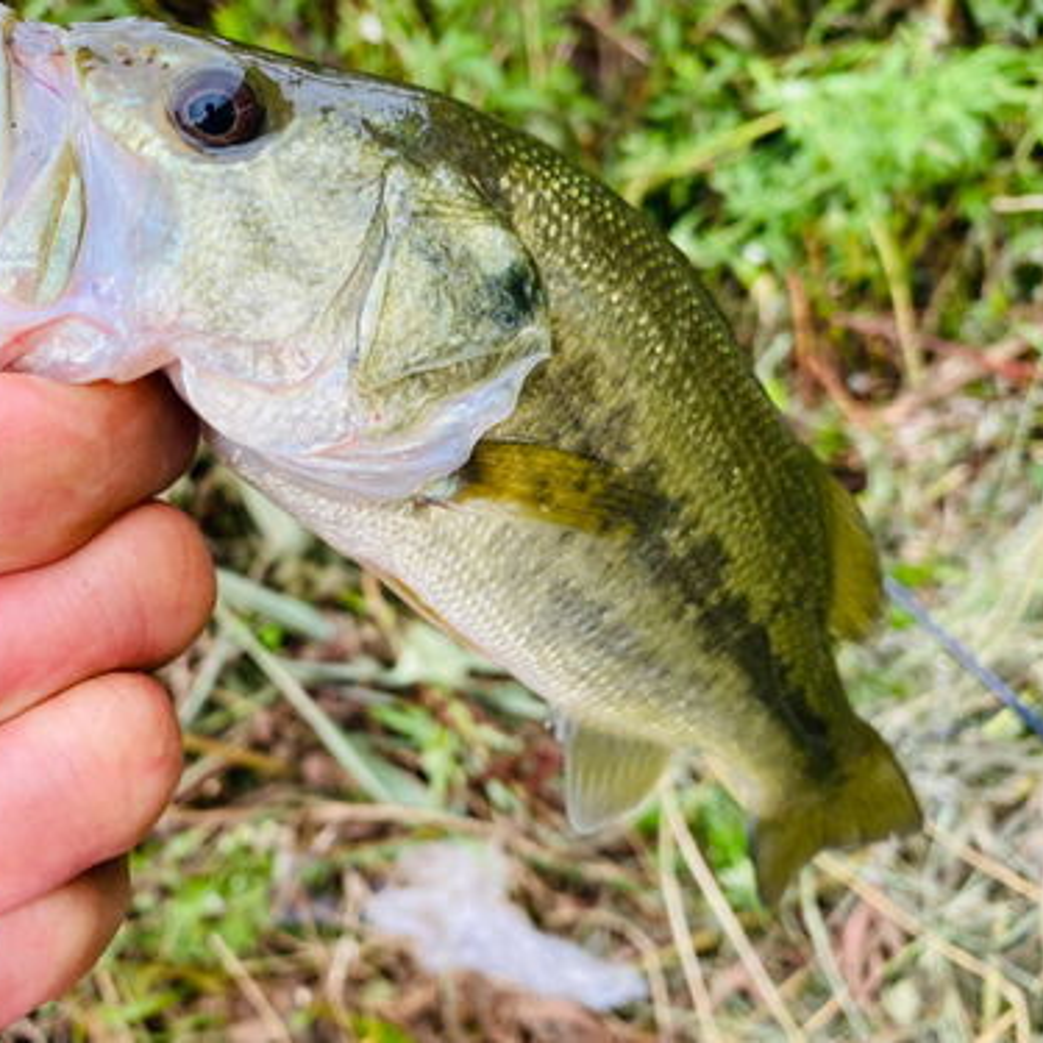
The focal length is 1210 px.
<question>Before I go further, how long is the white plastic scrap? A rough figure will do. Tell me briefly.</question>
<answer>About 90 mm.</answer>
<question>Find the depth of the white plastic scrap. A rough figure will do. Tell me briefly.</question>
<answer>I'd estimate 398 mm.</answer>
